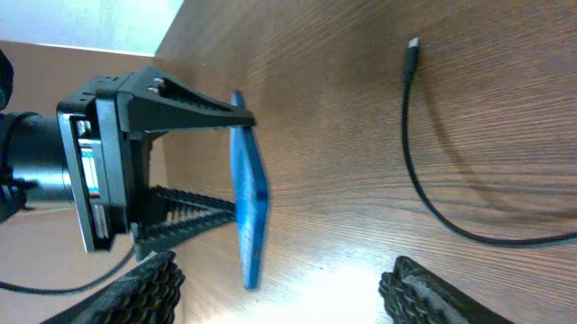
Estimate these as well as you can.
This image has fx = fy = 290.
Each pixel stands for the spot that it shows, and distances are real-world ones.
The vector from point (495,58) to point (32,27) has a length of 89 cm.
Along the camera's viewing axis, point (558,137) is 15 cm out.
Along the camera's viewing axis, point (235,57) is 45 cm out.
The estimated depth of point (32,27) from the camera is 66 cm.
